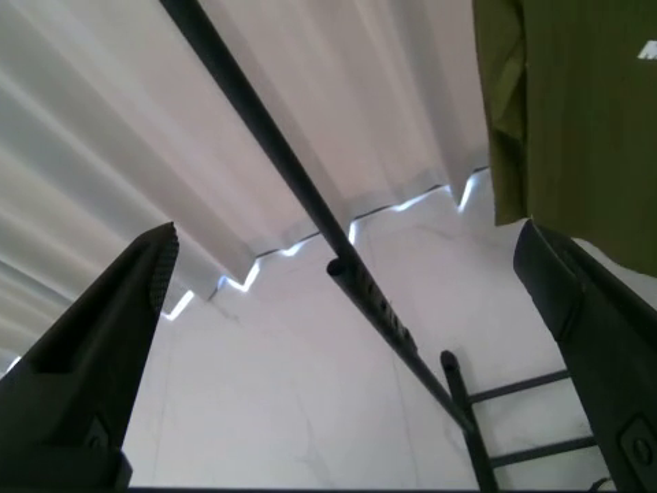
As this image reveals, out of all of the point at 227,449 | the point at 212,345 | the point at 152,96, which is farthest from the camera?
the point at 212,345

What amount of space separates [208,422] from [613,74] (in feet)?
4.33

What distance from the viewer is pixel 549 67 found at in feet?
1.59

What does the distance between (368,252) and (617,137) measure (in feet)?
3.23

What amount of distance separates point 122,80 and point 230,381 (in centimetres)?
92.3

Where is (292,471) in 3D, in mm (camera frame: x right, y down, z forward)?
(-96, 596, 1151)

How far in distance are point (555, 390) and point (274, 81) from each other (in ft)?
3.26

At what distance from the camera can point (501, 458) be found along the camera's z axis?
970 millimetres

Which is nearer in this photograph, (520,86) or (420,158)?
(520,86)

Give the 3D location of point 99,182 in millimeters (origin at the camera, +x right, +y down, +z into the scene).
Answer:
(-648, -179, 1214)

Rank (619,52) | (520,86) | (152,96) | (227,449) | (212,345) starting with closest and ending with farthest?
(619,52) → (520,86) → (152,96) → (227,449) → (212,345)

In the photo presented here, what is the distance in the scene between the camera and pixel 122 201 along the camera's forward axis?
50.35 inches

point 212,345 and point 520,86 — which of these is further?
point 212,345

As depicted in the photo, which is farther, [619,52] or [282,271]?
[282,271]

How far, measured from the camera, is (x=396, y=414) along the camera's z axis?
1.13 metres

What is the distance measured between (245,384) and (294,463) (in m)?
0.30

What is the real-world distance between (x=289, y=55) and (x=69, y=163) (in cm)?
65.0

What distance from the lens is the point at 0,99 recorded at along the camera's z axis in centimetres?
99.1

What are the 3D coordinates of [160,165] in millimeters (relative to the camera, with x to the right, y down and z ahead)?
(-478, -231, 1237)

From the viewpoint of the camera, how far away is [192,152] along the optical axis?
121.4 centimetres

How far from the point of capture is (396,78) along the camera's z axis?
1131mm

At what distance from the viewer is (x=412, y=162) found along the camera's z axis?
1366mm

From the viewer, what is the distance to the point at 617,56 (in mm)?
427
